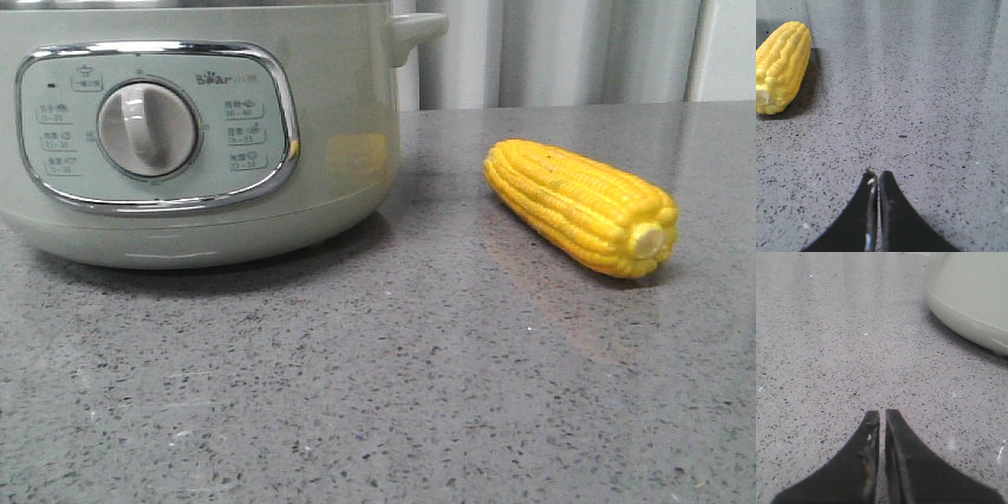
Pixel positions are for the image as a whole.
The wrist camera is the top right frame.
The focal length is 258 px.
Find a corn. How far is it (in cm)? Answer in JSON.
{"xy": [774, 67], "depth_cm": 21.0}
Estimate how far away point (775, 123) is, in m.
0.23
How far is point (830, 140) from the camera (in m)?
0.20
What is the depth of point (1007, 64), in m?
0.28
